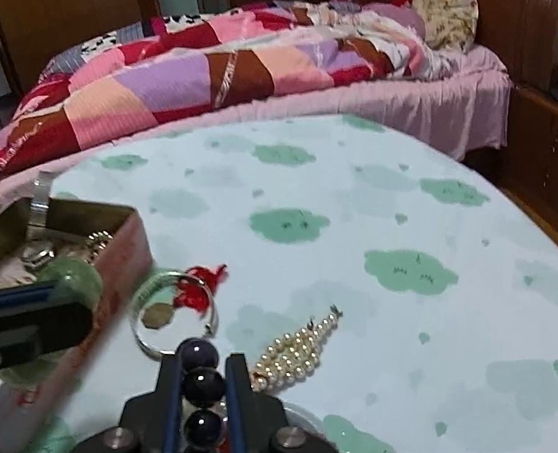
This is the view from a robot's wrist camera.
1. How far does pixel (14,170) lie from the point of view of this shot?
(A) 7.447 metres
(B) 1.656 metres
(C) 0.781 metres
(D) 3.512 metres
(C)
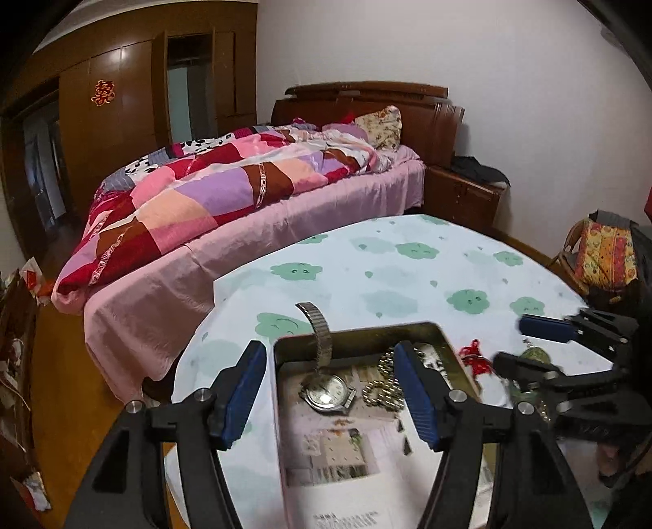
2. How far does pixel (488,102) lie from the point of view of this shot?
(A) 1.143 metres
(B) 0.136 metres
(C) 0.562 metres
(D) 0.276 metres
(A)
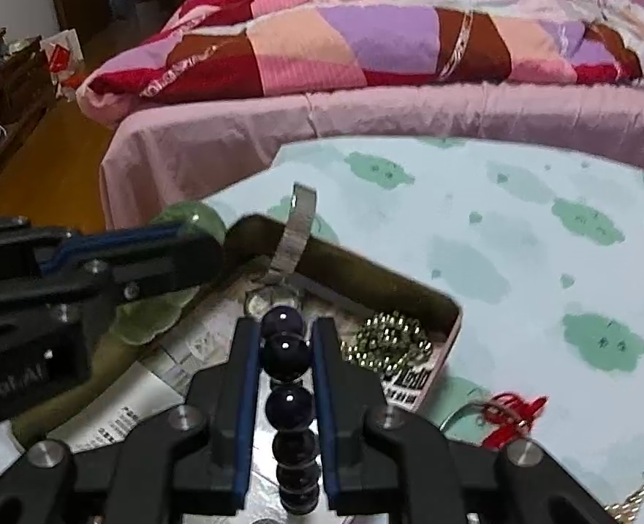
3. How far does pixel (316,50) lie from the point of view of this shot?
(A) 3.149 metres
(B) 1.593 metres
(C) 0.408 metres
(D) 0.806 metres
(D)
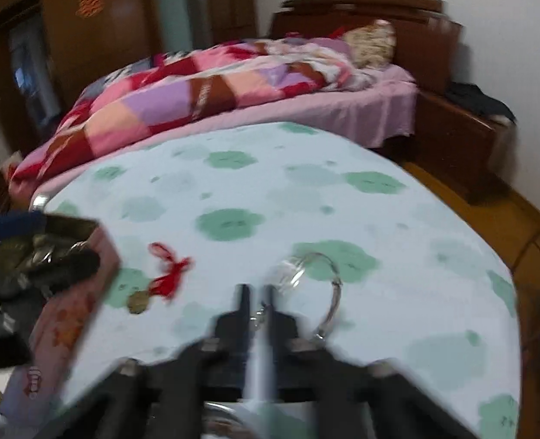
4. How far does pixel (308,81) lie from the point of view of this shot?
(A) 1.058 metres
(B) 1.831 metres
(A)
